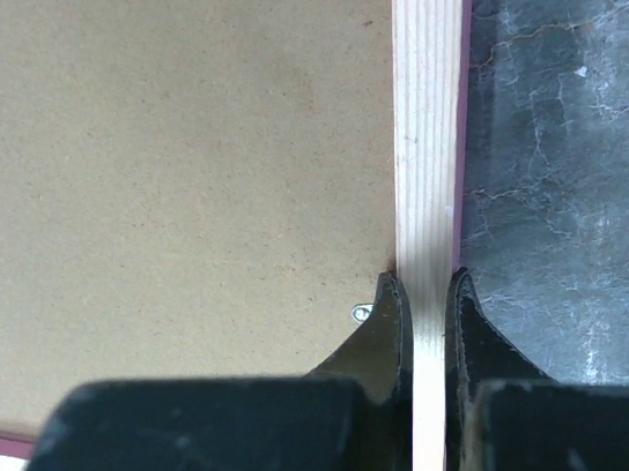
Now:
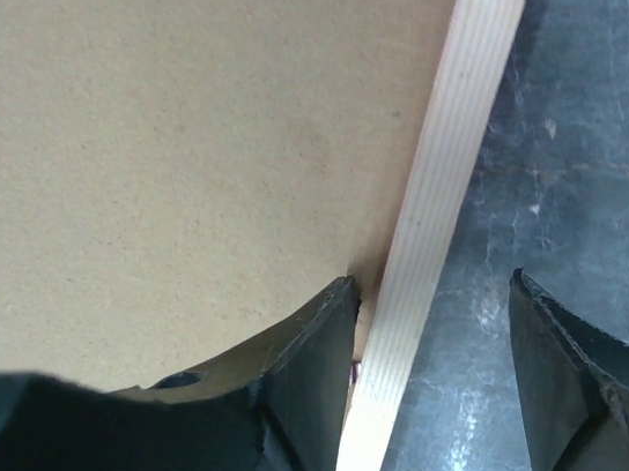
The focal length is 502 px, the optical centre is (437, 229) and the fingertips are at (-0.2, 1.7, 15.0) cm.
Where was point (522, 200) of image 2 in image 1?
[563, 64]
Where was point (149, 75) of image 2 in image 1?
[120, 46]
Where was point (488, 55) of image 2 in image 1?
out of view
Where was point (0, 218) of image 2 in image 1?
[49, 219]
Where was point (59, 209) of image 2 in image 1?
[91, 200]
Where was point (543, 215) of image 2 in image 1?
[593, 77]
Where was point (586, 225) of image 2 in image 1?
out of view
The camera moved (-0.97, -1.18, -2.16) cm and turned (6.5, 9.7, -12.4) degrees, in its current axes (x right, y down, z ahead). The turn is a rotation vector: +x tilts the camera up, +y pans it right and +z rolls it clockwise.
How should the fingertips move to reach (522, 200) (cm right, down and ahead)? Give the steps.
Match in image 1: (563, 64)
Lens distortion: small
Without the rotation = (563, 64) rotated by (-6.5, -9.7, 12.4) degrees = (498, 149)
Disparity in y = 149 - 200 = -51 px
Pixels from centre = 149 - 229 = -80 px
Depth = (focal length * move down - pixels from centre * move ahead) / disparity = (502 * (-1.18) - (-80) * (-2.16)) / (-51) = (-592.36 - 172.8) / (-51) = -765.16 / (-51) = 15.0 cm
Right of the camera = (x - centre x) * depth / focal length = (522 - 437) * 15.0 / 502 = 2.5 cm
Down from the camera = (y - centre y) * depth / focal length = (200 - 229) * 15.0 / 502 = -0.9 cm
Offset = (right, down, depth) - fingertips = (2.5, -0.9, 15.0) - (-0.2, 1.7, 15.0) = (2.7, -2.6, 0.0) cm
Is that point where the fingertips would close? no
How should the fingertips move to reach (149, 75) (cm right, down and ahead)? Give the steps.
Match in image 1: (120, 46)
Lens distortion: small
Without the rotation = (120, 46) rotated by (-6.5, -9.7, 12.4) degrees = (52, 12)
Disparity in x = 52 - 149 = -97 px
Pixels from centre = 52 - 437 = -385 px
Depth = (focal length * move right - pixels from centre * move ahead) / disparity = (502 * (-0.97) - (-385) * (-2.16)) / (-97) = (-486.94 - 831.6) / (-97) = -1318.54 / (-97) = 13.6 cm
Right of the camera = (x - centre x) * depth / focal length = (149 - 437) * 13.6 / 502 = -7.8 cm
Down from the camera = (y - centre y) * depth / focal length = (75 - 229) * 13.6 / 502 = -4.2 cm
Offset = (right, down, depth) - fingertips = (-7.8, -4.2, 13.6) - (-0.2, 1.7, 15.0) = (-7.6, -5.9, -1.4) cm
Is that point where the fingertips would close? no
